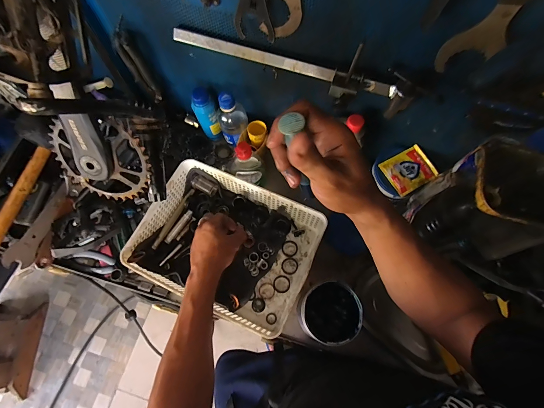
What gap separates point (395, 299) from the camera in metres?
0.384

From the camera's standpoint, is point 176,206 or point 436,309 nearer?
point 436,309

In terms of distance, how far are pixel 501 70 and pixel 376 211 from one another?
272 mm

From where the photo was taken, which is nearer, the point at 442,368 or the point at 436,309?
the point at 436,309

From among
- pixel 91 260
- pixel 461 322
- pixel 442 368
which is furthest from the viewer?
pixel 91 260

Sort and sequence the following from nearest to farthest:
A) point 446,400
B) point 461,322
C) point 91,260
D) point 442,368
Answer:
point 446,400 → point 461,322 → point 442,368 → point 91,260

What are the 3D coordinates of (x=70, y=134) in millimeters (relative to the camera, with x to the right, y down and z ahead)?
(-246, -85, 345)

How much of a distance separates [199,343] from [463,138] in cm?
56.6

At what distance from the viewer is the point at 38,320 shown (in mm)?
1303

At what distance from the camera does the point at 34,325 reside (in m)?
1.281

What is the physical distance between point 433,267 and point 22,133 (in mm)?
754

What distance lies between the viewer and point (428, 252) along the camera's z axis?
1.086 feet

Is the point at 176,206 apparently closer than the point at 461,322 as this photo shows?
No

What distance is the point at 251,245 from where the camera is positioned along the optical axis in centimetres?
60.2

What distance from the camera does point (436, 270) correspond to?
33.3cm

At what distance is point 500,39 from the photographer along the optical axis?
1.121 feet

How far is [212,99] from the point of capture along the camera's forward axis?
58.7cm

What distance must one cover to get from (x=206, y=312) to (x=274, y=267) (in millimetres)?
196

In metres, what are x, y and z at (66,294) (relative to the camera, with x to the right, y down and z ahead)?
(-1.001, 0.443, 1.373)

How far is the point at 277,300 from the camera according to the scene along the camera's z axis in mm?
560

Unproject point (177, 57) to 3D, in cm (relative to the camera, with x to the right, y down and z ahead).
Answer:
(-18.1, -28.1, 53.9)

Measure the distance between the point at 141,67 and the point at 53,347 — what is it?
141.9cm

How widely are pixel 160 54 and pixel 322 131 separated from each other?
45.3cm
